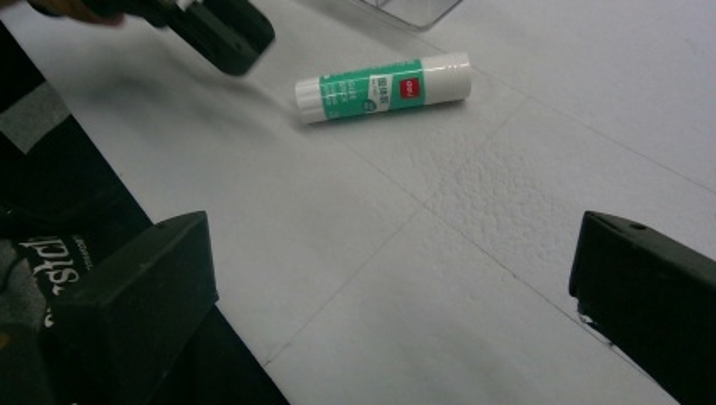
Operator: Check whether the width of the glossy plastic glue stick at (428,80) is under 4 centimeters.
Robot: Yes.
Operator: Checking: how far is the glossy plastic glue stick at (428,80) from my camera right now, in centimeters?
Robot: 20.0 centimeters.
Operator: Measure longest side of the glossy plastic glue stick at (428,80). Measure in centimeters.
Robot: 9.7 centimeters.
